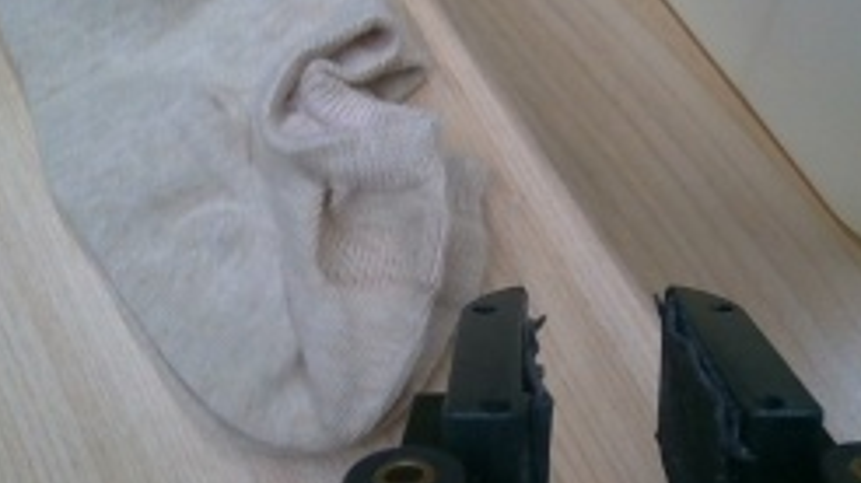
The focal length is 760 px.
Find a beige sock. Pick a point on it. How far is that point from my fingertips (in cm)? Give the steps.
Where the fingertips would meet: at (591, 341), depth: about 11.2 cm
Beige sock: at (271, 204), depth: about 16.8 cm
Forward = object depth - fingertip depth = 16.8 - 11.2 = 5.6 cm
Right of the fingertips: about -6.6 cm
Down from the fingertips: about -2.7 cm
Distance = sqrt(forward^2 + right^2 + down^2) = sqrt(5.6^2 + (-6.6)^2 + (-2.7)^2) = 9.1 cm
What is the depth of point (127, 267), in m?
0.165
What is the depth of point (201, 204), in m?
0.168
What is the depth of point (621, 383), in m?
0.156
